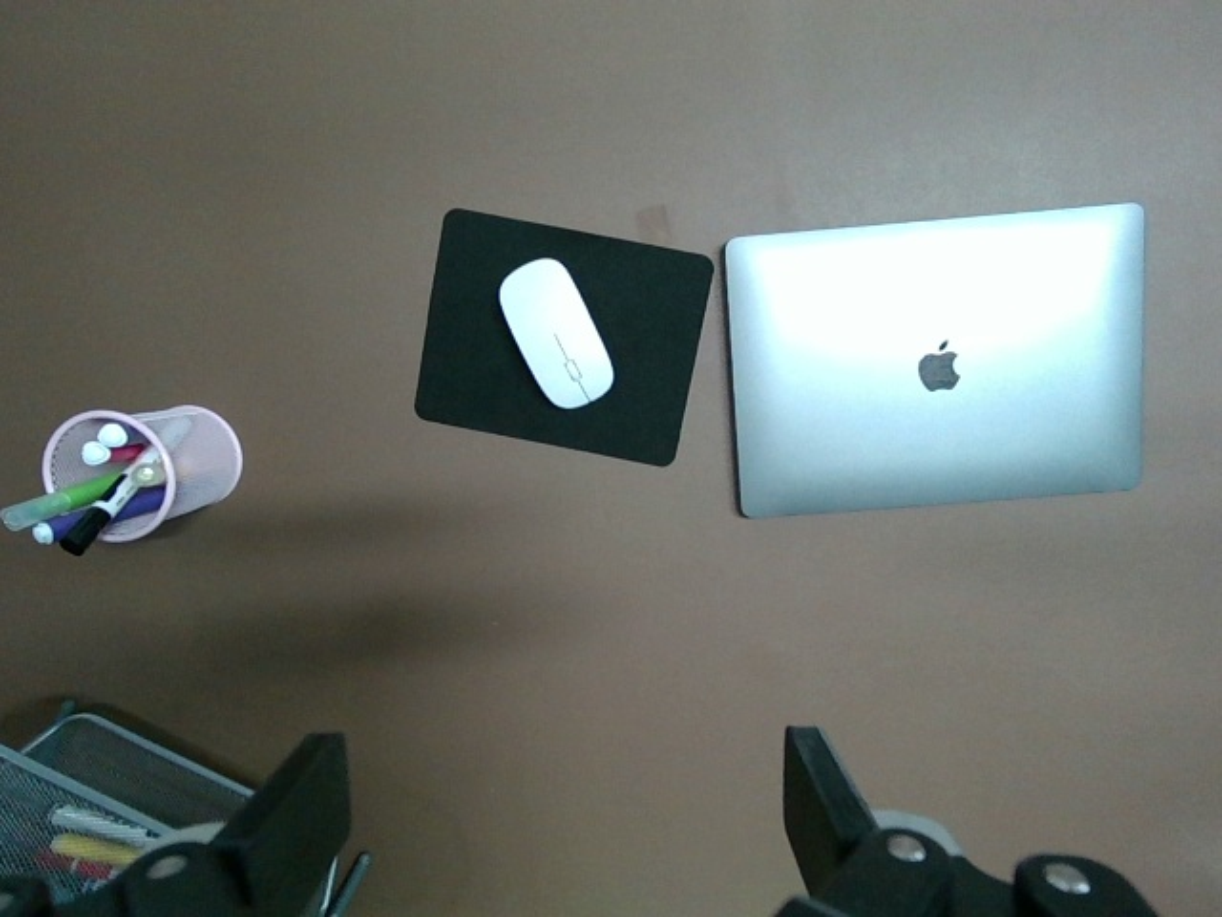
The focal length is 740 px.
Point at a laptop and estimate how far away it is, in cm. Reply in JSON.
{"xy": [940, 362], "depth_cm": 54.7}
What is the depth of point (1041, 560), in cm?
57.3
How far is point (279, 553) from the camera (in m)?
0.593
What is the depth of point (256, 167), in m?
0.550
